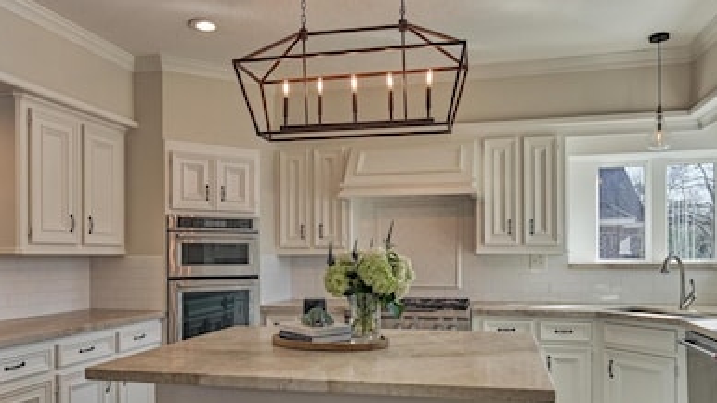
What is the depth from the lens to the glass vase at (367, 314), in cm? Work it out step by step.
Edge pixels: (364, 293), (367, 342)
Actual size across the view ≈ 21.0 cm
Size in pixels = √((367 - 364)² + (342 - 293)²) = 49 px
Focal length ≈ 580 px
Distance = focal length · actual size / size in pixels = 580 · 21.0 / 49 = 248.6 cm
